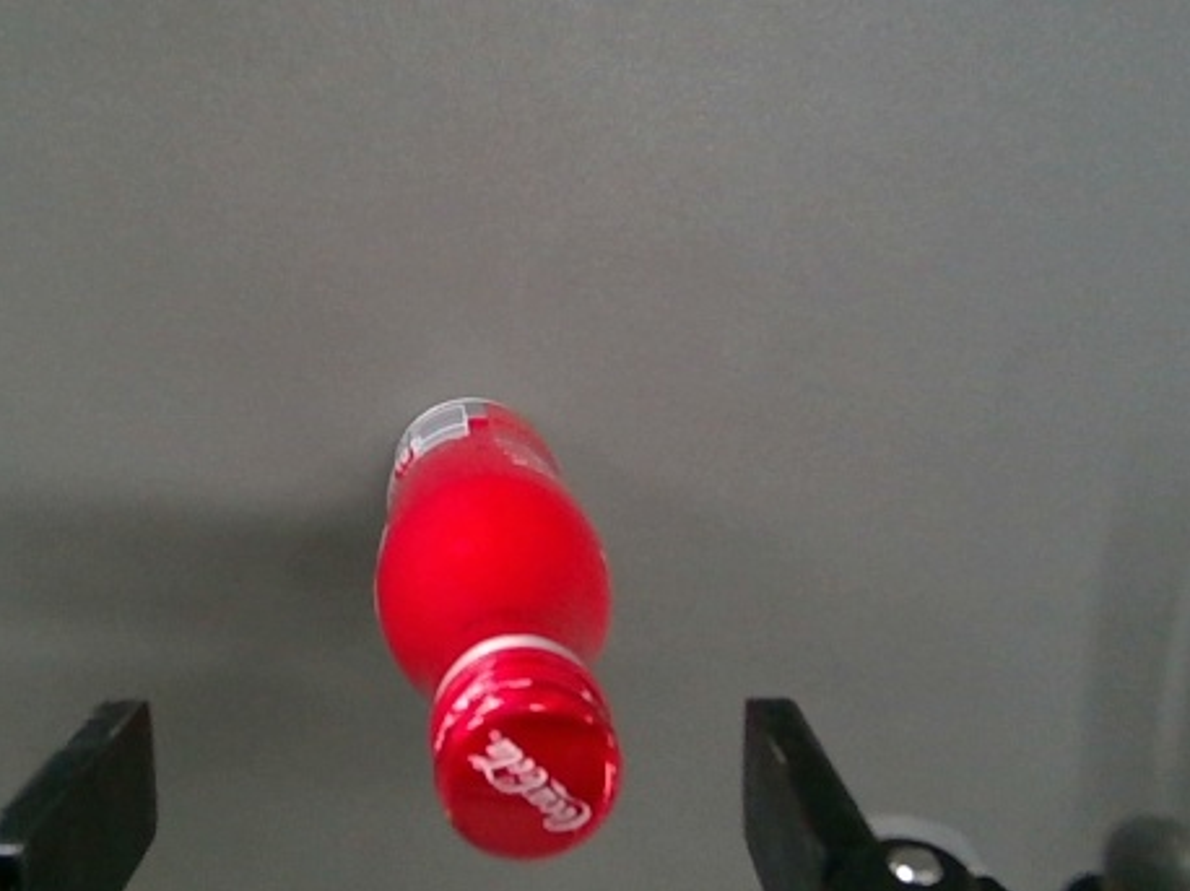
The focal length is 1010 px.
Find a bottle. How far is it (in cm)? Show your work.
Position in the image: (492, 590)
Opposite edges: (399, 662), (608, 592)
Span in the image = sqrt((608 - 399)**2 + (662 - 592)**2) = 220 px
Real span ~ 4.2 cm
Depth = focal length * real span / span in the image = 1010 * 4.2 / 220 = 19.3 cm
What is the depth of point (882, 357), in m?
0.332
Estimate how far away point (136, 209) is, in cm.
30.0
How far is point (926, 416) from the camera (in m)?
0.336
